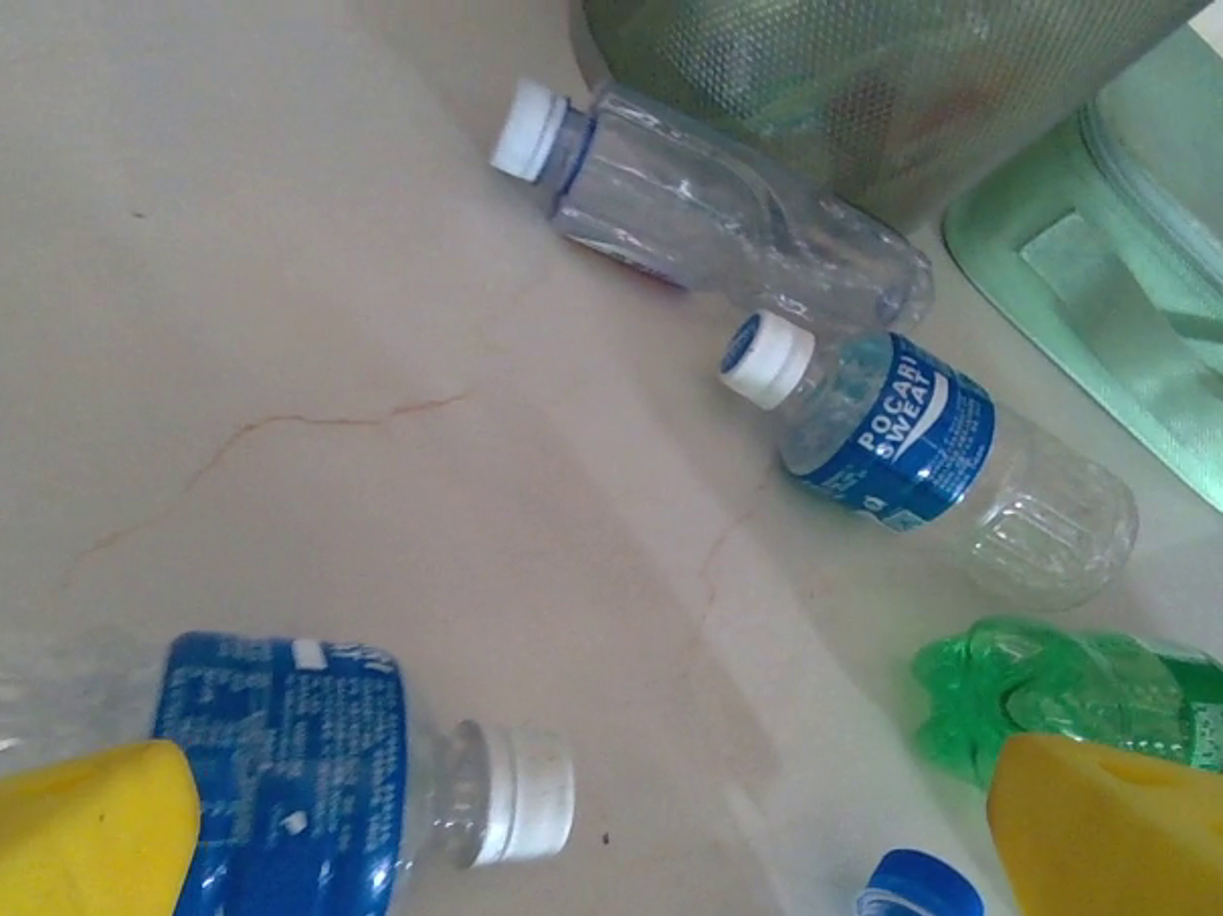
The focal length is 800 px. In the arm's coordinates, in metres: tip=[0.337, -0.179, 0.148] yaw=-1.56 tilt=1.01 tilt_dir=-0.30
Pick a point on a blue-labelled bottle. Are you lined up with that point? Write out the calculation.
Blue-labelled bottle: pixel (920, 914)
Going straight down, the gripper lands at: (399, 836)
Error right in the image: about 0.143 m
Error up in the image: about -0.017 m
Image right, in the arm's axes = (cos(yaw), sin(yaw)) = (cos(-1.56), sin(-1.56)) = (0.011, -1.000)
Image up, in the arm's axes = (-sin(yaw), cos(yaw)) = (1.000, 0.011)
Move = error right * image right + error up * image up = 0.143 * (0.011, -1.000) + (-0.017) * (1.000, 0.011) = (-0.015, -0.143) m
Target = tip + move = (0.337, -0.179) + (-0.015, -0.143) = (0.322, -0.322) m
Distance to move = sqrt((-0.015)^2 + (-0.143)^2) = 0.144 m
Lined up (within 0.02 m)? 0.144 >= 0.02, so no
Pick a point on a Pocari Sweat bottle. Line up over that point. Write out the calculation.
Pocari Sweat bottle: pixel (888, 433)
Going straight down, the gripper lands at: (399, 836)
Error right in the image: about 0.145 m
Error up in the image: about 0.125 m
Image right, in the arm's axes = (cos(yaw), sin(yaw)) = (cos(-1.56), sin(-1.56)) = (0.011, -1.000)
Image up, in the arm's axes = (-sin(yaw), cos(yaw)) = (1.000, 0.011)
Move = error right * image right + error up * image up = 0.145 * (0.011, -1.000) + 0.125 * (1.000, 0.011) = (0.127, -0.144) m
Target = tip + move = (0.337, -0.179) + (0.127, -0.144) = (0.464, -0.323) m
Distance to move = sqrt(0.127^2 + (-0.144)^2) = 0.192 m
Lined up already (within 0.02 m)? 0.192 >= 0.02, so no
